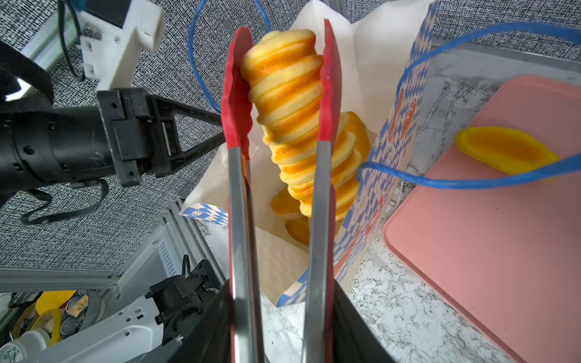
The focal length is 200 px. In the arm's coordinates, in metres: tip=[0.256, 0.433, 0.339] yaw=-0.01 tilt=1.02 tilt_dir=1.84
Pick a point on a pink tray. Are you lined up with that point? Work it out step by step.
Pink tray: pixel (503, 251)
Going straight down, the gripper lands at: (279, 290)
Error right in the image ≈ 0.216 m
Error up in the image ≈ 0.046 m
Image right, in the arm's axes = (cos(yaw), sin(yaw)) = (cos(-0.01), sin(-0.01)) = (1.000, -0.010)
Image up, in the arm's axes = (-sin(yaw), cos(yaw)) = (0.010, 1.000)
Move = error right × image right + error up × image up = 0.216 × (1.000, -0.010) + 0.046 × (0.010, 1.000) = (0.216, 0.044) m
New position = tip + move = (0.256, 0.433) + (0.216, 0.044) = (0.472, 0.477) m
Distance to move = √(0.216² + 0.044²) = 0.220 m
Lined up (within 0.02 m)? 0.220 ≥ 0.02, so no
